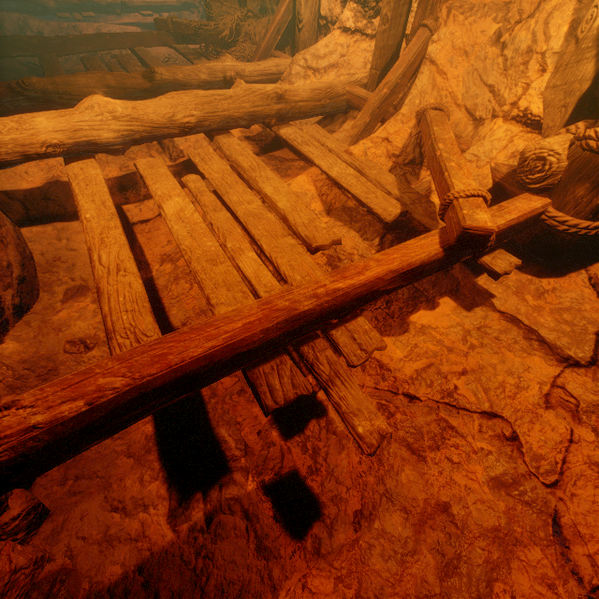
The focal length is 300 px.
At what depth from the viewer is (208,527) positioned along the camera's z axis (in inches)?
58.9

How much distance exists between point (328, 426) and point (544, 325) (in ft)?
5.57

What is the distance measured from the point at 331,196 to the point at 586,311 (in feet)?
7.42

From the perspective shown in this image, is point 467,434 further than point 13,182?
No

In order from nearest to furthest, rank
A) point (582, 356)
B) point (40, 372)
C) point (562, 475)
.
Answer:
point (562, 475), point (582, 356), point (40, 372)

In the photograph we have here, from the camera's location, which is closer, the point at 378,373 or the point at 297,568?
the point at 297,568

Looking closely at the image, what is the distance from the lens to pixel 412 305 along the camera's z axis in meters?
2.38

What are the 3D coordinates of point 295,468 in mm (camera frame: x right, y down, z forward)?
(-24, 966, 1713)

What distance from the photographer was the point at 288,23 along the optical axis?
4914 mm

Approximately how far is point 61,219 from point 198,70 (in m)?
2.38

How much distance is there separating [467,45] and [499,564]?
3846mm

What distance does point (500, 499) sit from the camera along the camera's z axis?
1508 millimetres

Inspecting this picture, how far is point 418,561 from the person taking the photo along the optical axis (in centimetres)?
138

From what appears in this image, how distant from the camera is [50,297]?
8.98 feet

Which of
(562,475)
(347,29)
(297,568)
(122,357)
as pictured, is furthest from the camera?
(347,29)

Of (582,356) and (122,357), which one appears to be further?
(582,356)

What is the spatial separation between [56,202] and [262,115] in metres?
2.32

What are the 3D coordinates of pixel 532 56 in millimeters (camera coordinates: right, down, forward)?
(1808, -1888, 2328)

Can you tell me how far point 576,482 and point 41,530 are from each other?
278 cm

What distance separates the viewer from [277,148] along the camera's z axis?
12.2 feet

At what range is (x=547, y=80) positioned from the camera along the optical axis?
2.25 m

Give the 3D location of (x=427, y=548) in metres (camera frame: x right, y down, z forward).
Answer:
(0.60, 1.18, 1.42)

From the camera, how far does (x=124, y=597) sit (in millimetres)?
1301
